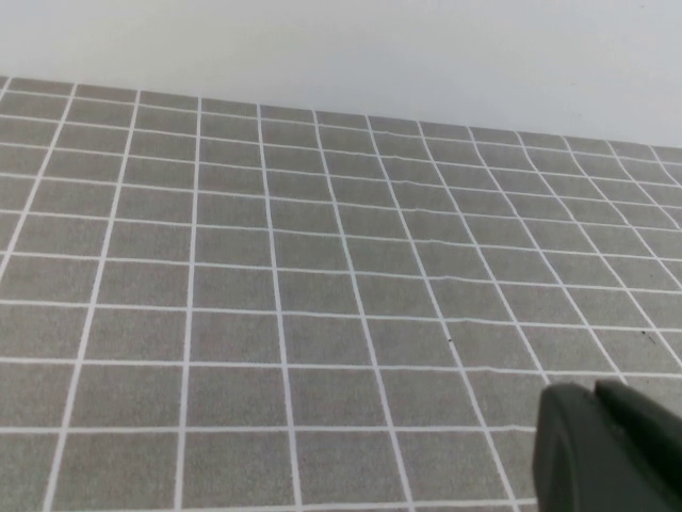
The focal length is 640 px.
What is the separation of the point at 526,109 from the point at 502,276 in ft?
0.81

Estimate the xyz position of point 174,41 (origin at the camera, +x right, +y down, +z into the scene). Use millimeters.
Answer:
(-127, -179, 506)

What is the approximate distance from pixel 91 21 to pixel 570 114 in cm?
42.2

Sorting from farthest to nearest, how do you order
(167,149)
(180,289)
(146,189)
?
(167,149), (146,189), (180,289)

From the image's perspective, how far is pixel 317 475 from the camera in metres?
0.27

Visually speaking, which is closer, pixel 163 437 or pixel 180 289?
pixel 163 437

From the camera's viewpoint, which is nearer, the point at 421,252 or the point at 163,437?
the point at 163,437

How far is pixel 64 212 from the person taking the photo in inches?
14.96

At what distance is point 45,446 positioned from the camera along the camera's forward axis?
0.851 feet

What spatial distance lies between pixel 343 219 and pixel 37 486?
252 millimetres

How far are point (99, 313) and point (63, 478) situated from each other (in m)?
0.09

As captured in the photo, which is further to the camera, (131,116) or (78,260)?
(131,116)

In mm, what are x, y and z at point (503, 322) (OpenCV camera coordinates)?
(97, 31, 380)

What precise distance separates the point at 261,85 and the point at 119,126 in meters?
0.13

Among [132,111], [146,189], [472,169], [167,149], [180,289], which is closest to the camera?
[180,289]

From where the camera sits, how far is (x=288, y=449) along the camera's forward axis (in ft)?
0.92

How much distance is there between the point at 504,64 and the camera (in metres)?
0.56

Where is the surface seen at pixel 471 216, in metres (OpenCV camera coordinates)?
(0.098, -0.040, 0.473)

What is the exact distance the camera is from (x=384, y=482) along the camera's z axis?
0.910 feet

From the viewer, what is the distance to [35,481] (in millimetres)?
247

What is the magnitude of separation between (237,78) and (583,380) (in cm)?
35.6

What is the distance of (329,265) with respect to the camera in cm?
39.1

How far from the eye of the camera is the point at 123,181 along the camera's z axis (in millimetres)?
417
